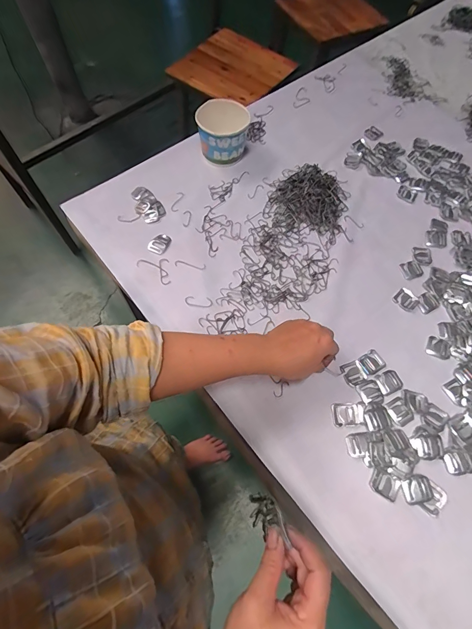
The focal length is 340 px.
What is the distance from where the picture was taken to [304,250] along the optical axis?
581mm

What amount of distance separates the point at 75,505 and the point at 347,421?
1.150 ft

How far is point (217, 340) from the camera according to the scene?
1.267ft

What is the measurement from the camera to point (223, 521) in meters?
1.073

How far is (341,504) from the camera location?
1.411 ft

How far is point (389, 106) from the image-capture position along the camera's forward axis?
0.729 meters

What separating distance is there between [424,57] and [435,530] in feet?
3.187

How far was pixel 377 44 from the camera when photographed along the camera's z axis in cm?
82.1

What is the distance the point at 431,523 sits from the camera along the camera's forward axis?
419 mm

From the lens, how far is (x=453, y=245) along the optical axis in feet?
1.927

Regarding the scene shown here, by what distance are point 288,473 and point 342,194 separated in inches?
18.54

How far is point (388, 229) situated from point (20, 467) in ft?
2.019

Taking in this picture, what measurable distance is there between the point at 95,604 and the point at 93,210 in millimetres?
557

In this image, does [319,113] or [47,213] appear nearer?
[319,113]

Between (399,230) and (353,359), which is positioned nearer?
(353,359)

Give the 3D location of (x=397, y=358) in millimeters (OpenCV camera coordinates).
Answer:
(238, 64, 506)

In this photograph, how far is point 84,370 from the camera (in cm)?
29.8

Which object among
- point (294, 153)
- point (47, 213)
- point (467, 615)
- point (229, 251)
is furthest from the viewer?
point (47, 213)

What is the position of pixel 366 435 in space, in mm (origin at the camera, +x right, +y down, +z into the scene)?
(172, 160, 455)

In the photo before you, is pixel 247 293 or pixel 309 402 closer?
pixel 309 402

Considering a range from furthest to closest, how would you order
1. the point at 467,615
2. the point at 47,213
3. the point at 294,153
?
the point at 47,213
the point at 294,153
the point at 467,615

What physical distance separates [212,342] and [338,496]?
0.843ft

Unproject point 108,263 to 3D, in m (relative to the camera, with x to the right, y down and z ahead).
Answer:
(-0.202, -0.081, 0.548)
